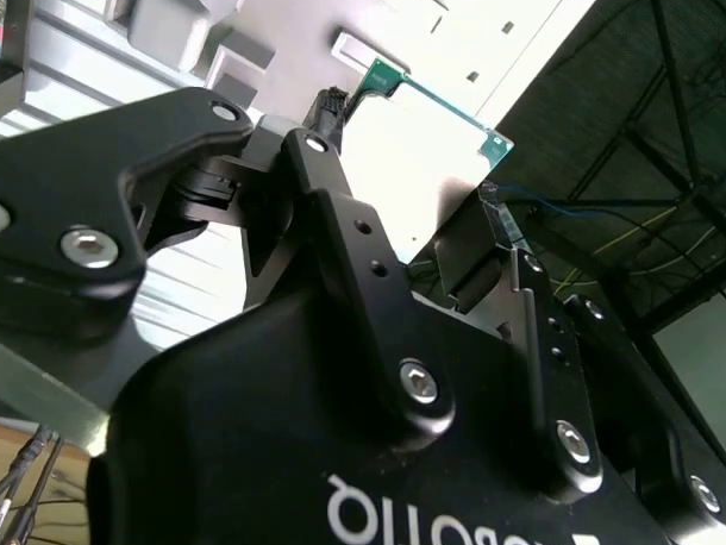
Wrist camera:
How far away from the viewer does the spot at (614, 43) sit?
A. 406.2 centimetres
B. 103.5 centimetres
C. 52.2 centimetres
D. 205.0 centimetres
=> B
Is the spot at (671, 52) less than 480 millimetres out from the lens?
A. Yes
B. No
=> B
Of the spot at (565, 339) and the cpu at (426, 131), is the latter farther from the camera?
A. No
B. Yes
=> B
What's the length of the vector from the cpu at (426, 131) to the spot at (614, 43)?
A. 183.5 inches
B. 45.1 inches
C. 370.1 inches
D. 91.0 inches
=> B
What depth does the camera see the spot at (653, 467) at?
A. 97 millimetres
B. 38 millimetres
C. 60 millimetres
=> A
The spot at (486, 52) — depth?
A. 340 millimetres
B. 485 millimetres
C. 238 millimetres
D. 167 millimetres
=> A
